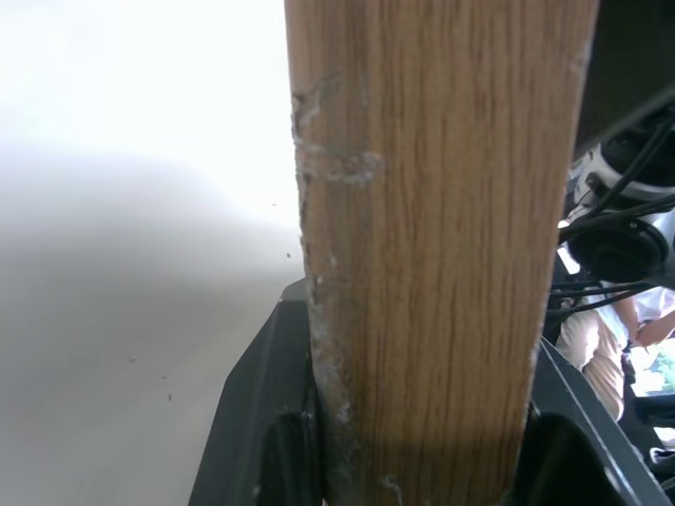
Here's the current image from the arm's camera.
> Camera-to-pixel (137, 353) range? [metres]
0.15
> Which one is closer up, pixel (345, 438) or pixel (644, 226)?
pixel (345, 438)
> So how far away from us is pixel (255, 353) in this picture? [metres]
0.07
> how about pixel (464, 479), is it farther than 0.08m from the camera
(Y/N)
N
> Determine whether pixel (610, 171) is positioned farther from the camera than pixel (514, 394). (Y/N)
Y
